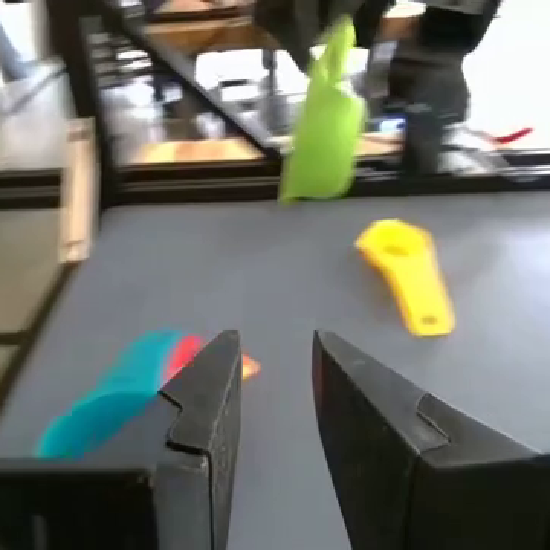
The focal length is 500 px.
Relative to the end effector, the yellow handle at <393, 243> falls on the right.
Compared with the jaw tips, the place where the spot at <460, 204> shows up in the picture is higher.
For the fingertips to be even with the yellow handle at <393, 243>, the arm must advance 13.4 inches.
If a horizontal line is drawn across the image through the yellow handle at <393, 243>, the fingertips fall below it.
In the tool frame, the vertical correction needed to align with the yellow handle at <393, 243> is 3.0 inches down.
